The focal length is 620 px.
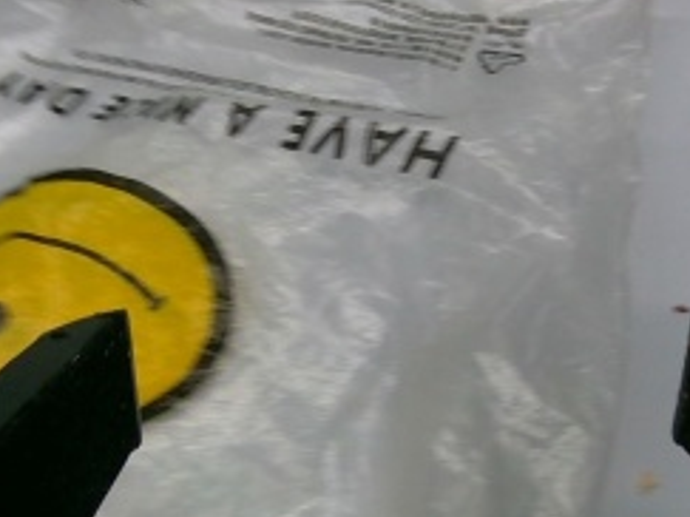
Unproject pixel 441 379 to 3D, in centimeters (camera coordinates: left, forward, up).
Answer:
(-2.6, 16.8, -3.3)

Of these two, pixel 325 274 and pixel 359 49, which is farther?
pixel 359 49

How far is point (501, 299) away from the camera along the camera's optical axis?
17.9 cm

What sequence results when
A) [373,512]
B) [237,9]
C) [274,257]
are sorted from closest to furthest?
[373,512] < [274,257] < [237,9]

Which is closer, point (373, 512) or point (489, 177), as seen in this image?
point (373, 512)

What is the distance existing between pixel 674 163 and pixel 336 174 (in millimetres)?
113

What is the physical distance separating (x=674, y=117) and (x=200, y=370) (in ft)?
0.596

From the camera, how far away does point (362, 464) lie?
0.157 m

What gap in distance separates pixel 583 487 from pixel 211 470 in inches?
3.73

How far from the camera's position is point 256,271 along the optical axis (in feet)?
0.631

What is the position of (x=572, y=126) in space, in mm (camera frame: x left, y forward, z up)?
(-77, 210, 45)

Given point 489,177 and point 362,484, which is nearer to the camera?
point 362,484

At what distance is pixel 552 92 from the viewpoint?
0.719ft

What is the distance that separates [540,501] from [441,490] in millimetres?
24

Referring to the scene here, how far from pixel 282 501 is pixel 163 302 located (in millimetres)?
71

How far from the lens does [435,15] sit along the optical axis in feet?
0.808

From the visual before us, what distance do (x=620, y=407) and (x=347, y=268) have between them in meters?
0.086

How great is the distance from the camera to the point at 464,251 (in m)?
0.189

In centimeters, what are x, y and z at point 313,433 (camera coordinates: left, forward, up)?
(0.8, 16.3, -4.7)

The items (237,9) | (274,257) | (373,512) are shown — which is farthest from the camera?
(237,9)

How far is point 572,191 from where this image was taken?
19.7cm

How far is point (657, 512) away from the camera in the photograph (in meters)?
0.147

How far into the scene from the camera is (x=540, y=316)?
175 mm
